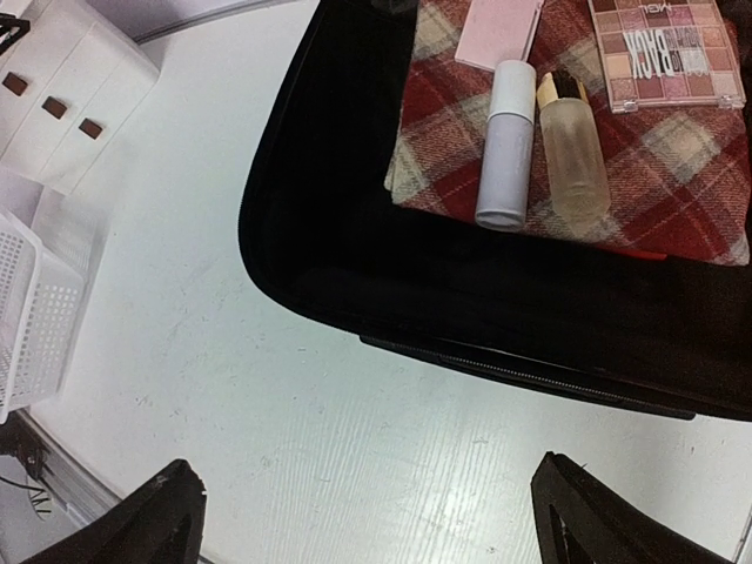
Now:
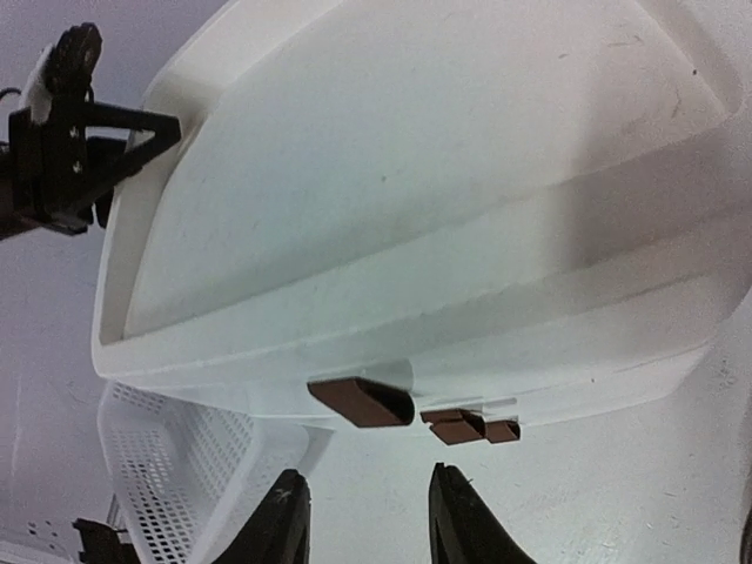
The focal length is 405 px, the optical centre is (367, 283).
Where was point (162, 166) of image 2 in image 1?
out of view
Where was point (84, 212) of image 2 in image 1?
out of view
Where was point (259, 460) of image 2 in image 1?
[42, 279]
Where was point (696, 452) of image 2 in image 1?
hidden
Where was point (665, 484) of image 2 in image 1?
hidden
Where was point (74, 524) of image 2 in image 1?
out of view
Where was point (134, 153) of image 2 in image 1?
out of view
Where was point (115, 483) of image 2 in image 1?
out of view
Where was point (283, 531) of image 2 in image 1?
on the gripper
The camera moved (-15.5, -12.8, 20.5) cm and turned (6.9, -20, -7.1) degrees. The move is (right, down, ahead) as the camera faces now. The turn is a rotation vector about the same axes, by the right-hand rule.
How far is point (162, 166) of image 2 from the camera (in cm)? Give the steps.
Match in image 1: out of view, so can't triangulate
Depth: about 21.2 cm
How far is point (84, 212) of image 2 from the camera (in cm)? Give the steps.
Match in image 1: out of view, so can't triangulate
Depth: about 20.5 cm
